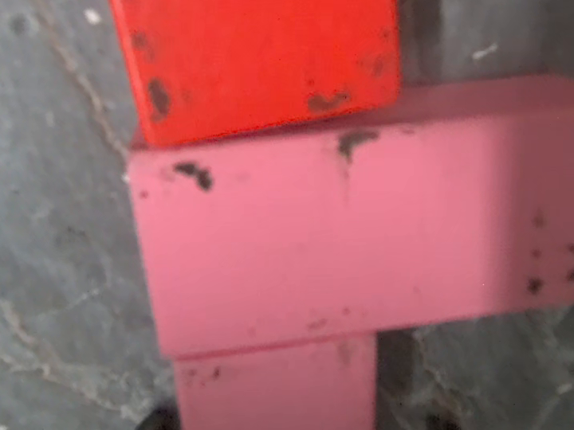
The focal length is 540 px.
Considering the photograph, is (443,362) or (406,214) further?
(443,362)

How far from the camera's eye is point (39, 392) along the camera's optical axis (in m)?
0.10

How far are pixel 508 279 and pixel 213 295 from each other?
0.127 feet

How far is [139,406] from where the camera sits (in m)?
0.10

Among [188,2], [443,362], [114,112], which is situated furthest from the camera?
[443,362]

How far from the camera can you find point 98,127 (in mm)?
76

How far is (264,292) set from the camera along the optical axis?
6.9cm

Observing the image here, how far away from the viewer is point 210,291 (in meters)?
0.07

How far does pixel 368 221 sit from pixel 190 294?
0.077 ft

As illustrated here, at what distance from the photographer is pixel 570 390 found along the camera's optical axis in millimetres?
112

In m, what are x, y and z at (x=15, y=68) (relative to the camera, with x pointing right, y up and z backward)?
(-0.036, 0.018, -0.071)

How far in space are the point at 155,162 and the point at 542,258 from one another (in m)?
0.05

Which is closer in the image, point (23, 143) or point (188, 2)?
point (188, 2)

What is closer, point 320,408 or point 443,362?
point 320,408

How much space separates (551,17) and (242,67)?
0.158 feet

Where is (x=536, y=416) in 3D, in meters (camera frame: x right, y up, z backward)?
(0.051, -0.037, -0.114)

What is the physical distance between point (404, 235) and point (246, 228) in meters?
0.02

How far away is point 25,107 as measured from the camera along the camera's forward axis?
0.07 meters

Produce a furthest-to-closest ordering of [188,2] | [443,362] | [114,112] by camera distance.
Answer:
[443,362], [114,112], [188,2]

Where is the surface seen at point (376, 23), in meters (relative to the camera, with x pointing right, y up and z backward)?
(0.010, 0.020, -0.058)

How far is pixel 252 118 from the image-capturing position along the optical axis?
61 millimetres

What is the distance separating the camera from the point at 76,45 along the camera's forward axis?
0.230 ft
